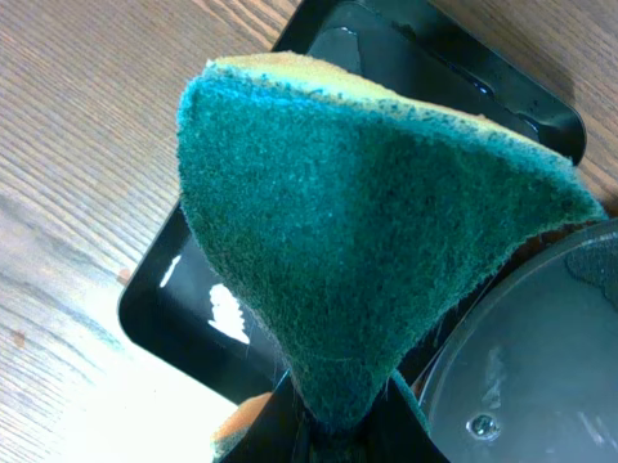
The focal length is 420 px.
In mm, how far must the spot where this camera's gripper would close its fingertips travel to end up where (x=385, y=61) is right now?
239

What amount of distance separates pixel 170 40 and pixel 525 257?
288mm

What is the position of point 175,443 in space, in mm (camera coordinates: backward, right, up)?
(-333, -104, -166)

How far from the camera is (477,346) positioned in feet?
0.976

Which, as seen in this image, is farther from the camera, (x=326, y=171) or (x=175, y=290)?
(x=175, y=290)

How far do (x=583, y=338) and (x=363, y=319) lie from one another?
30.7cm

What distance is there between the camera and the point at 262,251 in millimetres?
65

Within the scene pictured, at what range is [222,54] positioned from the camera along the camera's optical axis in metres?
0.285

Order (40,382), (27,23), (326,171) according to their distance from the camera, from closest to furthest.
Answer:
(326,171) → (27,23) → (40,382)

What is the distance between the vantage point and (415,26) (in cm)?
26.3

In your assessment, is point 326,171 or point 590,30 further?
point 590,30

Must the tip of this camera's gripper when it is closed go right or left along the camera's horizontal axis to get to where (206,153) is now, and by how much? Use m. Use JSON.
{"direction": "left", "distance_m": 0.021}

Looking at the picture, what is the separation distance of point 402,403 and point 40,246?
1.056ft

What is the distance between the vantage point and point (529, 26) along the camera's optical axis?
0.880 ft

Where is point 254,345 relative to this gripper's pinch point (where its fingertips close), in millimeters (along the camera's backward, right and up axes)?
(-220, -46, -51)

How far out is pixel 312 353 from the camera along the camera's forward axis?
0.067 meters

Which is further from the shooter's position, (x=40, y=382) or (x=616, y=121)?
(x=40, y=382)

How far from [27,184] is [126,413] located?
18.5 cm

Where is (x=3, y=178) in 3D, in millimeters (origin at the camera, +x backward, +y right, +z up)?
(-308, -215, 38)

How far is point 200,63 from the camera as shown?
28.7cm

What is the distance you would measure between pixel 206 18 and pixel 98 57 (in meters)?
0.078

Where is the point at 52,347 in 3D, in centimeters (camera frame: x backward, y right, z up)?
(-32.6, -19.3, -8.8)

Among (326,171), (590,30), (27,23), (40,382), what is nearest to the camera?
(326,171)

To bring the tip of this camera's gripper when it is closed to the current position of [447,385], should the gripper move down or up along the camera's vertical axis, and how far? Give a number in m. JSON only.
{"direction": "down", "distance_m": 0.080}

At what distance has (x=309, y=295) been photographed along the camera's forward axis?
65 millimetres

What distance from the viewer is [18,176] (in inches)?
12.08

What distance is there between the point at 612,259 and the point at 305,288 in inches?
12.13
